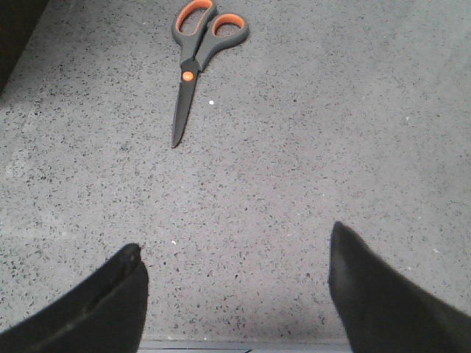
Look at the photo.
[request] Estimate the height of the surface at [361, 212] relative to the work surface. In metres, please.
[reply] 0.000m.
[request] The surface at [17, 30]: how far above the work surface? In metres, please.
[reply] 0.020m.
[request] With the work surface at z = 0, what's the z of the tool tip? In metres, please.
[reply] 0.143m.
